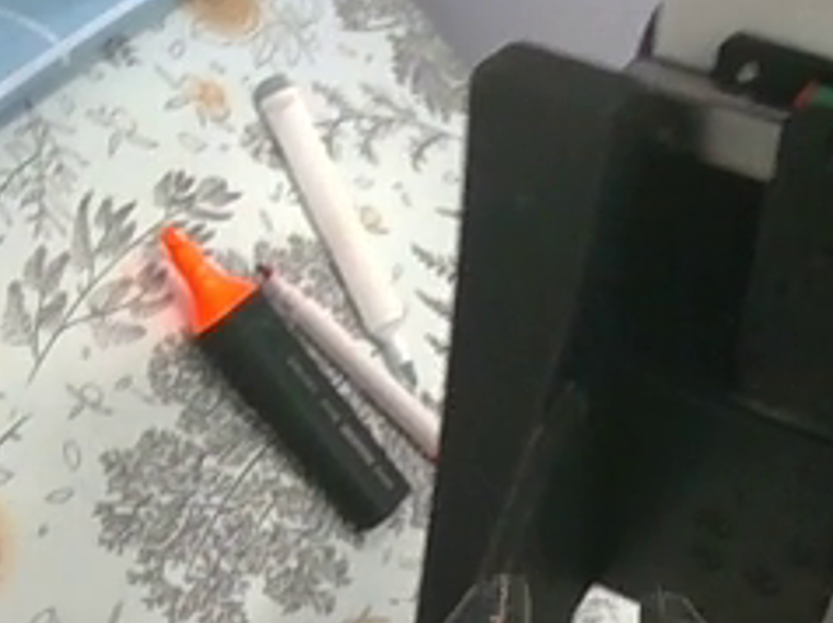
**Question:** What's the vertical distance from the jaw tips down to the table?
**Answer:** 18 centimetres.

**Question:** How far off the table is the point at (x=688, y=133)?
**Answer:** 20 centimetres.

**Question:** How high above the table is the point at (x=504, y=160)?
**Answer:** 18 centimetres.

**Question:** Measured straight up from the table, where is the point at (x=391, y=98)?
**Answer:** 0 centimetres.

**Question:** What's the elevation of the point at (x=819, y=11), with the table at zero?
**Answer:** 22 centimetres.

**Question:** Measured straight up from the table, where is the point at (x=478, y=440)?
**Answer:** 16 centimetres.

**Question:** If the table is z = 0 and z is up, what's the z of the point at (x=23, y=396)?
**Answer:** 0 centimetres.

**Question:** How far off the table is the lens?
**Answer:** 27 centimetres.

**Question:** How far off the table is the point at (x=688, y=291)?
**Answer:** 19 centimetres.

